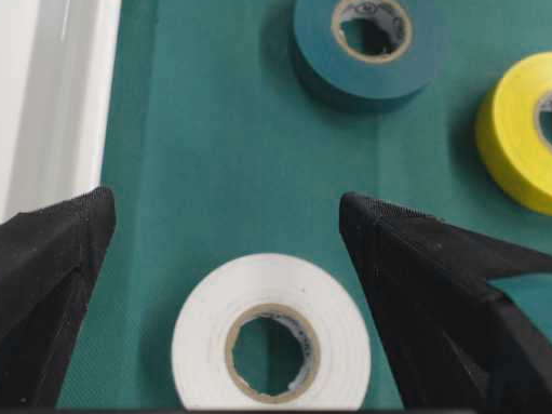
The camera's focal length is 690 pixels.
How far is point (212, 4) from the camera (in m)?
0.325
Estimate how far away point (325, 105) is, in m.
0.315
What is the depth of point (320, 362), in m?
0.259
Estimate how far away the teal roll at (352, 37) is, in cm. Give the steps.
Real span ≈ 6.9 cm
Edges: (294, 37), (441, 37)
Span in pixels = 441 − 294 = 147 px
Depth = focal length × real span ÷ span in pixels = 690 × 6.9 ÷ 147 = 32.4 cm
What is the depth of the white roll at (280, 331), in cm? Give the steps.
Real span ≈ 7.4 cm
Edges: (174, 331), (366, 331)
Span in pixels = 366 − 174 = 192 px
Depth = focal length × real span ÷ span in pixels = 690 × 7.4 ÷ 192 = 26.6 cm
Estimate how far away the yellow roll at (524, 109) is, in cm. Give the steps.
Real span ≈ 6.7 cm
Edges: (524, 58), (524, 205)
Span in pixels = 205 − 58 = 147 px
Depth = focal length × real span ÷ span in pixels = 690 × 6.7 ÷ 147 = 31.4 cm
